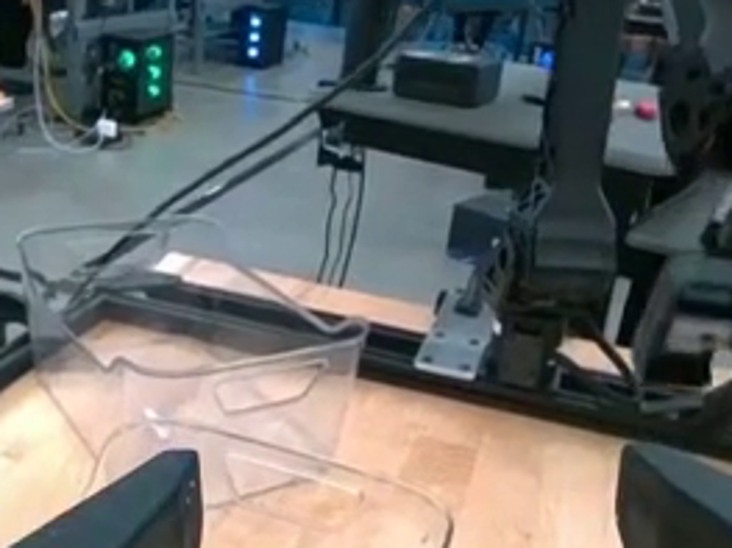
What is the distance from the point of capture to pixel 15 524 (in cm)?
51.1

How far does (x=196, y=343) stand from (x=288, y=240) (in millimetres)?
2635

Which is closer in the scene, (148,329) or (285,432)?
(285,432)

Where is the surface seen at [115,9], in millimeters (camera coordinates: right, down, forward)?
(-1381, -1451, 4952)

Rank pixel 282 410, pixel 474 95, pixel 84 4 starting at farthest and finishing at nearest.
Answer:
1. pixel 84 4
2. pixel 474 95
3. pixel 282 410

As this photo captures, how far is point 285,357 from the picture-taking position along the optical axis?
1.816 ft

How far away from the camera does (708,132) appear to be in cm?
44.8

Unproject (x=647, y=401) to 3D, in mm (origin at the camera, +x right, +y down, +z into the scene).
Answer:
(220, 101, 717)

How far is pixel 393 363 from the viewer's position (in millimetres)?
745

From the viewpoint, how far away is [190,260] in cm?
89.9

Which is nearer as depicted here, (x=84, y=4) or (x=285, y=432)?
(x=285, y=432)

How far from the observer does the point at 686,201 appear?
1072 mm

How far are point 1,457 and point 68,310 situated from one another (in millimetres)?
204

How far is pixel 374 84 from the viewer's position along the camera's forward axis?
1.195m

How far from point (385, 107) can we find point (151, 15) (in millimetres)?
4189

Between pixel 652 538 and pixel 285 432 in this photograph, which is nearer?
pixel 652 538

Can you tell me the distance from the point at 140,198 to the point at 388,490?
329.0 cm

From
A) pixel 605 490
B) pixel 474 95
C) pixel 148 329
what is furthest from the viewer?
pixel 474 95

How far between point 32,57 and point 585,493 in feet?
14.374

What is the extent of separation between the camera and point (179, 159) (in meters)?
4.343

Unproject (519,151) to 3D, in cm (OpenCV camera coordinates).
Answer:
(17.3, -13.9, 104.6)

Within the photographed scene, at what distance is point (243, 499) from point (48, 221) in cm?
300.7

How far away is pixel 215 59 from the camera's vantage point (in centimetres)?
581.6
